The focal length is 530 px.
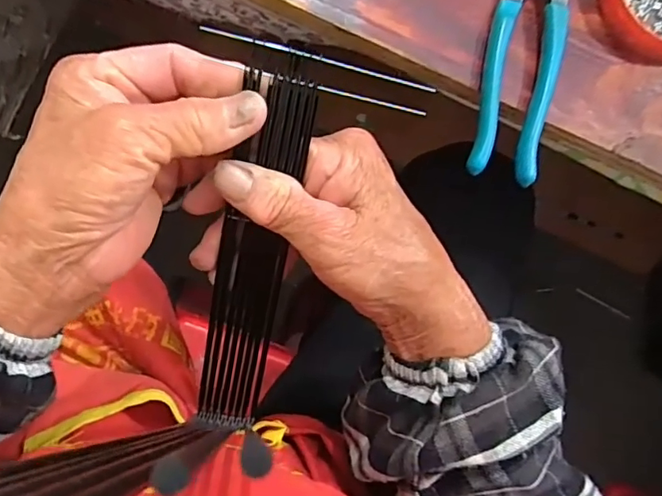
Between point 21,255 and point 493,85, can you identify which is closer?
point 21,255

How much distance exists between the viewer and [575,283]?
1.214m

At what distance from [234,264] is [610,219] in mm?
1160

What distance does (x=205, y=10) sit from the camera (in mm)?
501

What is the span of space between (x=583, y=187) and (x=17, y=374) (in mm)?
1262

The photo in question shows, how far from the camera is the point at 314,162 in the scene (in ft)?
0.779

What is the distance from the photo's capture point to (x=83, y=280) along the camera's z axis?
0.208 m

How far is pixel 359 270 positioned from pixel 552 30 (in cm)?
19.3

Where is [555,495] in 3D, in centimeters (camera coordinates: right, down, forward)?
(10.8, 12.1, 26.4)

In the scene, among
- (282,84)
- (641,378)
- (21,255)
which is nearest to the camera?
(21,255)

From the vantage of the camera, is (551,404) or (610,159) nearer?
(551,404)

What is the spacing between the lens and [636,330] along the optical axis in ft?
3.710

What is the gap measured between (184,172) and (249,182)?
0.170 feet

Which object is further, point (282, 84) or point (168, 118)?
point (282, 84)

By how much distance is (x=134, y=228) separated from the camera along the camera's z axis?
0.726 ft

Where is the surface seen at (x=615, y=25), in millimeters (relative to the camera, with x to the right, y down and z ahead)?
(166, -131, 332)

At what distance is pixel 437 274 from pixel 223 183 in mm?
103

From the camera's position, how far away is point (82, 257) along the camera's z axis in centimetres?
20.1

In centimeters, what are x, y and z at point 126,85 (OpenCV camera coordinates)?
(-8.4, -6.7, 21.3)

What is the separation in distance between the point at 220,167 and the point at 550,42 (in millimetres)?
208

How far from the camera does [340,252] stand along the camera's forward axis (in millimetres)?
224

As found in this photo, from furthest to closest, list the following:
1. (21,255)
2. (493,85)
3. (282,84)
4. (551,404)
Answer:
(493,85) → (551,404) → (282,84) → (21,255)

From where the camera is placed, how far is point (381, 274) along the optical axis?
9.12 inches
